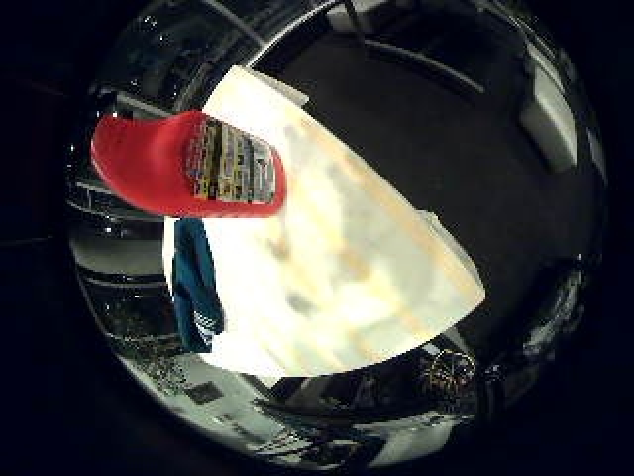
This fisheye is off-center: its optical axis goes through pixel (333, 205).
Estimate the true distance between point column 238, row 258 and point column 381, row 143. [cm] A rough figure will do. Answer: Roughly 82 centimeters
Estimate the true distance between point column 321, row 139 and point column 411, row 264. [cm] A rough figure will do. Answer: Roughly 17 centimeters
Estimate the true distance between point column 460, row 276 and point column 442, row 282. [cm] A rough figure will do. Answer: Roughly 2 centimeters
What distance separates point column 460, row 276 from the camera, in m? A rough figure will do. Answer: Roughly 0.10 meters
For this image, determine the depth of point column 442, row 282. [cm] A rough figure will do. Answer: Roughly 11 centimeters
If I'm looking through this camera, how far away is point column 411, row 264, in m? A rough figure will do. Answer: Roughly 0.12 meters
